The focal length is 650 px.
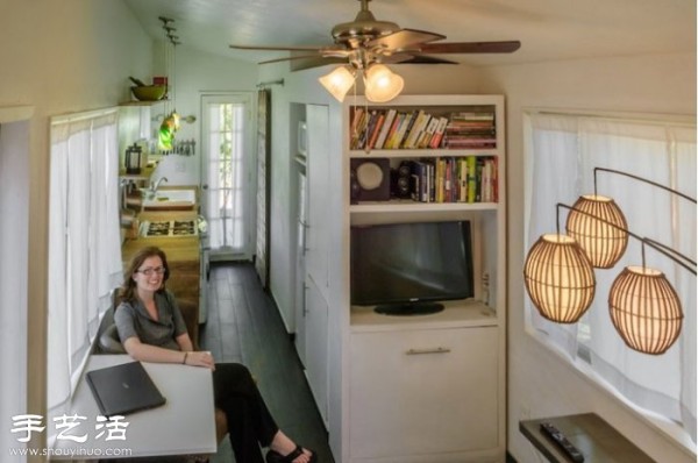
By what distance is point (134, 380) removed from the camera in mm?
2961

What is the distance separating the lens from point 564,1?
2082 millimetres

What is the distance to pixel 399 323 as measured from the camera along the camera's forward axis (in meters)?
3.62

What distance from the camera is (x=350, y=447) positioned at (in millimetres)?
3641

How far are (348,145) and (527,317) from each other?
133 centimetres

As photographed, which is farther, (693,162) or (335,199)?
(335,199)

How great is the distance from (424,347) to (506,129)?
130 centimetres

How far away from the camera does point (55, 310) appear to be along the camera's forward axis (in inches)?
106

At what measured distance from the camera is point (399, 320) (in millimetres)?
3660

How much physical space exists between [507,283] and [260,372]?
7.33 feet

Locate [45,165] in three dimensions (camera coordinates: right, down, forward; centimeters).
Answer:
(-114, -25, 245)

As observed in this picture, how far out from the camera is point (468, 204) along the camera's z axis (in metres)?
3.69

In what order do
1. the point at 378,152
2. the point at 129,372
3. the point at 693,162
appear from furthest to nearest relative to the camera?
the point at 378,152
the point at 129,372
the point at 693,162

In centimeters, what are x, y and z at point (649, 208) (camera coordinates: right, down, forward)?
(113, -9, 245)

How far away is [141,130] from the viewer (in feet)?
21.4

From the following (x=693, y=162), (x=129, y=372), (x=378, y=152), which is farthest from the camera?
(x=378, y=152)

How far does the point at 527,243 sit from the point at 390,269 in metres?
0.79

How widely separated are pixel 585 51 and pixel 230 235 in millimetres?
6609

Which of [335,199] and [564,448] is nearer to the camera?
[564,448]

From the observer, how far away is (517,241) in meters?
3.59

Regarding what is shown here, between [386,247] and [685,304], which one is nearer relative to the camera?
[685,304]

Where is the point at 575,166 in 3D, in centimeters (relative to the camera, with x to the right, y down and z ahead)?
(102, -29, 294)

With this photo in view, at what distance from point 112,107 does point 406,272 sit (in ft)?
6.95
